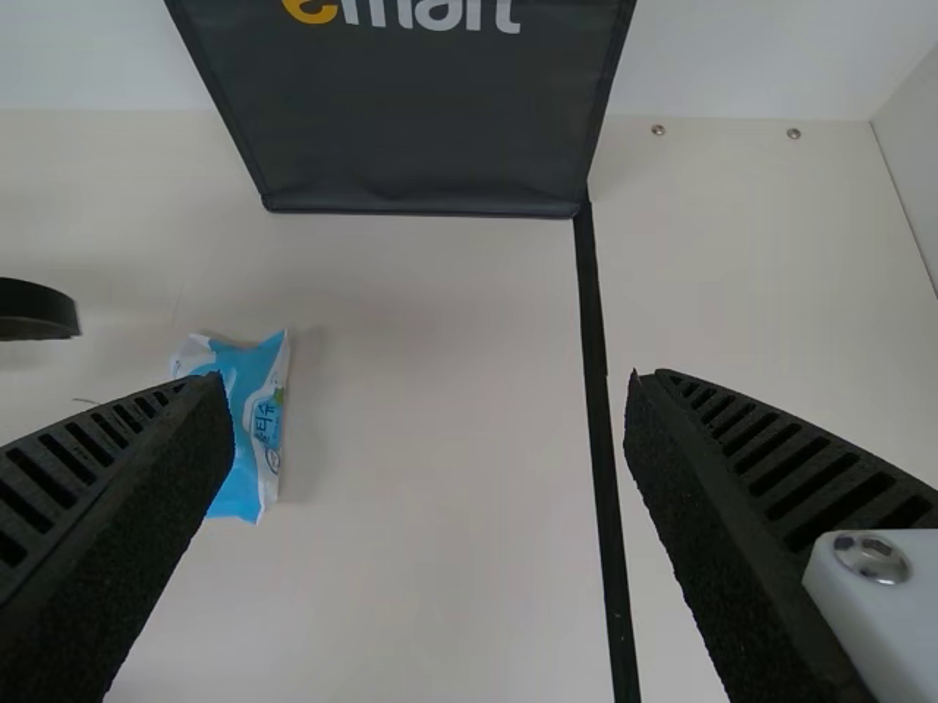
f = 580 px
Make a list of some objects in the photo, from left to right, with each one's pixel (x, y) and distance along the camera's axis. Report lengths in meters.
blue and white packet: [254, 378]; 0.434 m
black emart bag: [497, 107]; 0.436 m

